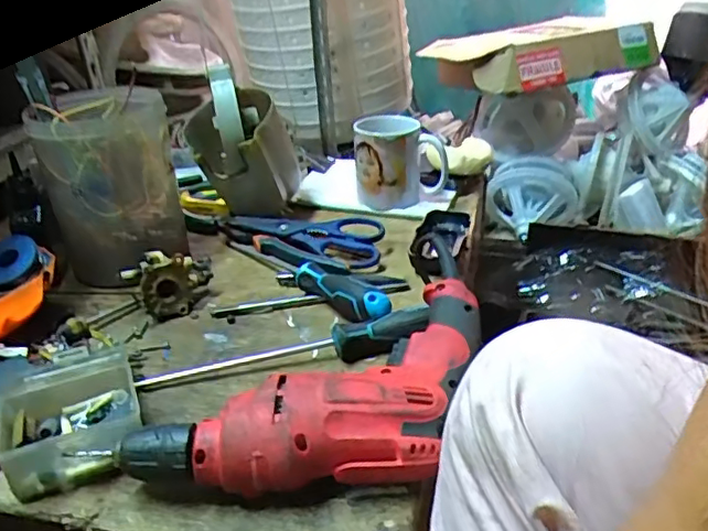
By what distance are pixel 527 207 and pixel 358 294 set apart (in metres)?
0.50

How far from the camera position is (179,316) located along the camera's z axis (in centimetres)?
61.0

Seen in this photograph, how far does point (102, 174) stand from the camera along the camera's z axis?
61.4 centimetres

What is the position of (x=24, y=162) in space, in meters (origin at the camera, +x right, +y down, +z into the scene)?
(-0.380, -0.119, 0.732)

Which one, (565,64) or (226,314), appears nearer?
(226,314)

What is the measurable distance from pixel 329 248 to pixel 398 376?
0.916 feet

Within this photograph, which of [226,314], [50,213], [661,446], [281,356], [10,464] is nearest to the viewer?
[661,446]

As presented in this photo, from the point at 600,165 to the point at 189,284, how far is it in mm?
651

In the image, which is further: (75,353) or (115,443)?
(75,353)

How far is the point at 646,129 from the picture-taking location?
3.292 feet

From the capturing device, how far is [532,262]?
933 mm

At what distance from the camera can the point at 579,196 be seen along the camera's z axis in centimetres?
99.3

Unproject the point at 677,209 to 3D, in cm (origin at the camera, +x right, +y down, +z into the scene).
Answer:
(48.8, -8.4, 95.6)

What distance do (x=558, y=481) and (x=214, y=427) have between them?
8.54 inches

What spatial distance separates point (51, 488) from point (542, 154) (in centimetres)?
85.6

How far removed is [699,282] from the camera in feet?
2.86

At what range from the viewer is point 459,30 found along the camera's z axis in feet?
3.88

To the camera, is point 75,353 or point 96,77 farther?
point 96,77

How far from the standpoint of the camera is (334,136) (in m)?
1.04

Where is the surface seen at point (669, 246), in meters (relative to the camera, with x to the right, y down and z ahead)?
(0.445, -0.027, 0.892)

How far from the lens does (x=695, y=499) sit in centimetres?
23.7

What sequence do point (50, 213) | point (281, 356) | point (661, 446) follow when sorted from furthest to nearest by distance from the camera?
point (50, 213)
point (281, 356)
point (661, 446)

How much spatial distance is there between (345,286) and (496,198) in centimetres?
55.4
